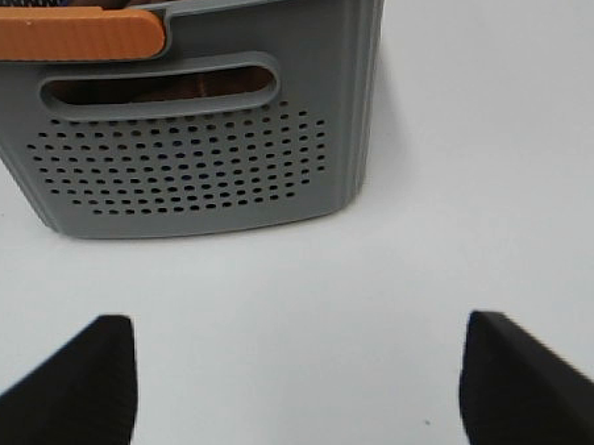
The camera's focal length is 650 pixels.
The camera's distance to point (570,58) comes out to 552 mm.
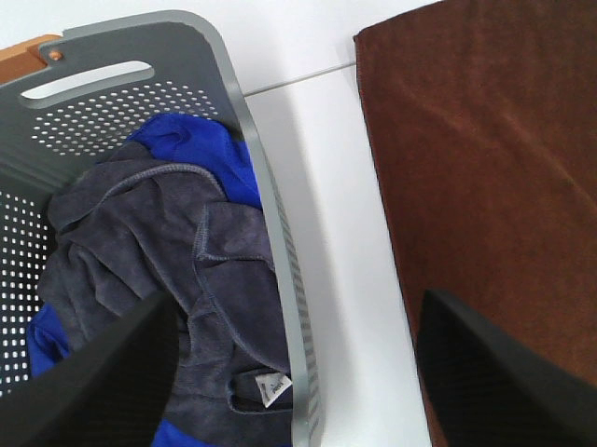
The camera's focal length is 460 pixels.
The camera's distance to point (325,318) comes out to 456 mm.
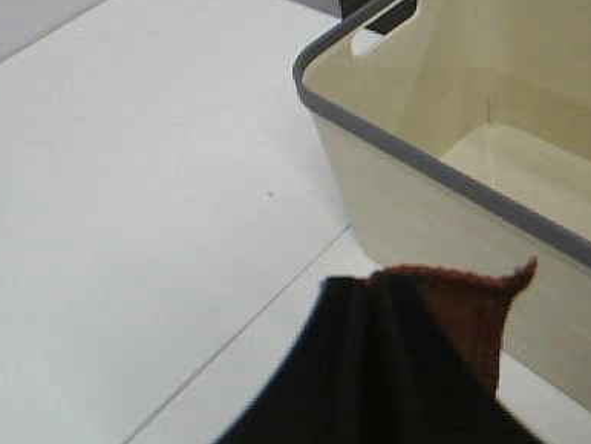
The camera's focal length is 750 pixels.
The camera's distance to point (62,86) comes out to 990 mm.
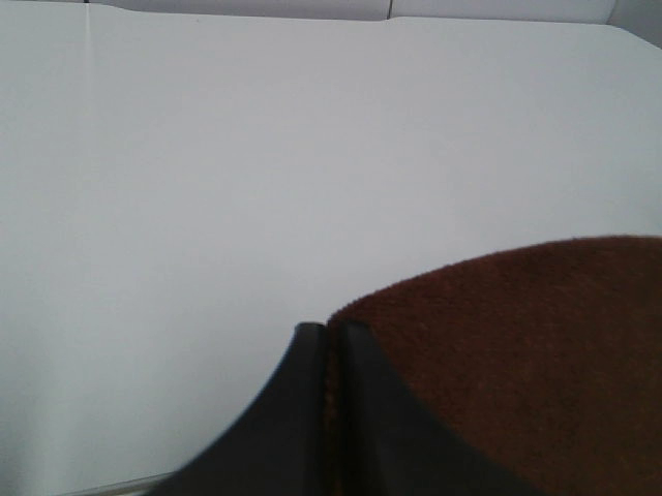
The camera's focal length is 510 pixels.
The camera's distance to point (157,472) comes out to 220 mm.
